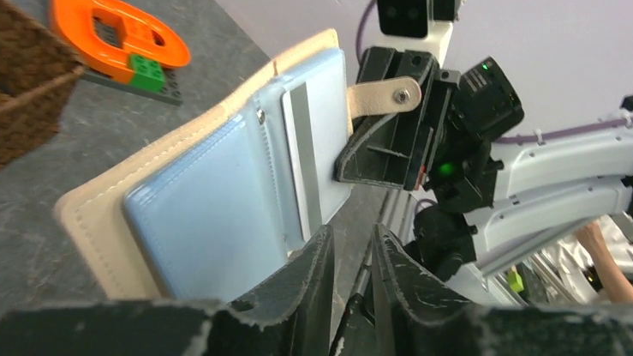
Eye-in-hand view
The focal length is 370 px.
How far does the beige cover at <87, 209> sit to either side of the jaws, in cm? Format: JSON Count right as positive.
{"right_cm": -7.1}
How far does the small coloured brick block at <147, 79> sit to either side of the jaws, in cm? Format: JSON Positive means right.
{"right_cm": -22.5}
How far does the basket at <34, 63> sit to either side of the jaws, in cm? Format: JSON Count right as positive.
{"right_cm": -25.0}
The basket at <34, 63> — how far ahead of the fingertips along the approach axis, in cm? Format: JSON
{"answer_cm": 17.8}
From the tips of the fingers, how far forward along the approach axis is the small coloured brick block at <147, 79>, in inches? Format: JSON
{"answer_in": 10.4}
